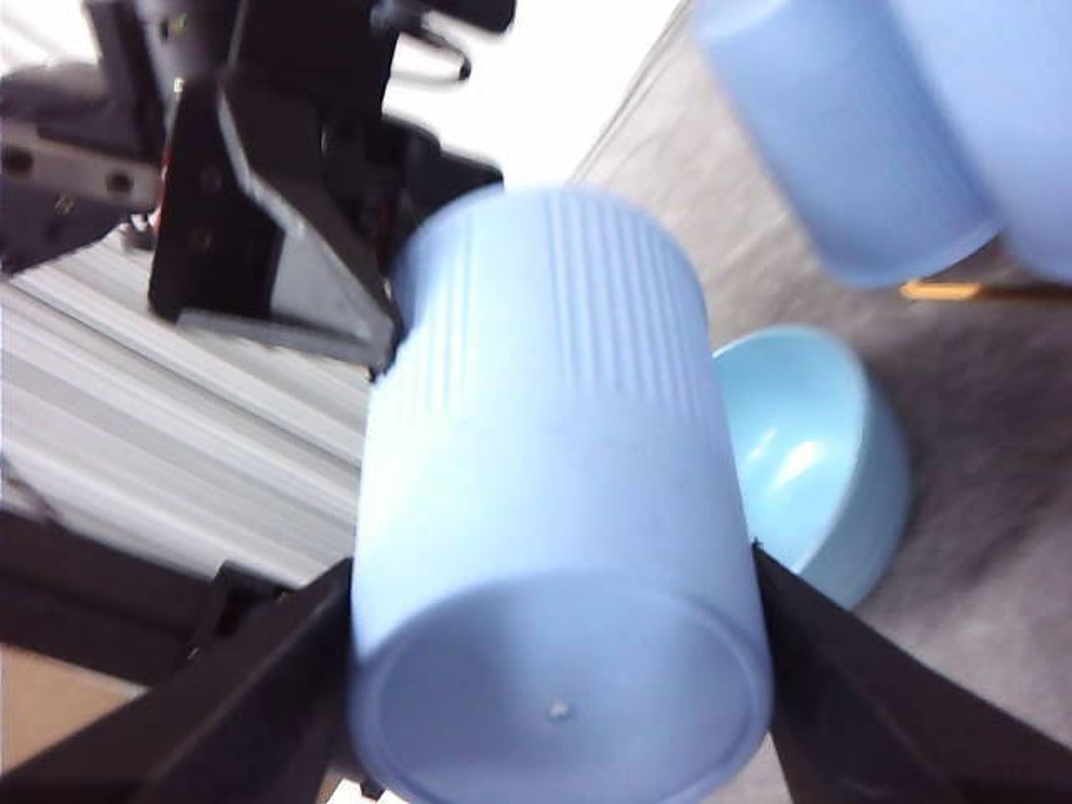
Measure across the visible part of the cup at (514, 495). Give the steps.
True size ≈ 5.5 cm
Edge pixels: (360, 495), (741, 495)
Size in pixels = 741 - 360 = 381 px
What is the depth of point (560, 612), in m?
0.09
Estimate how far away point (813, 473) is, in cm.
29.0
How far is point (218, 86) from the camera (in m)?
0.17
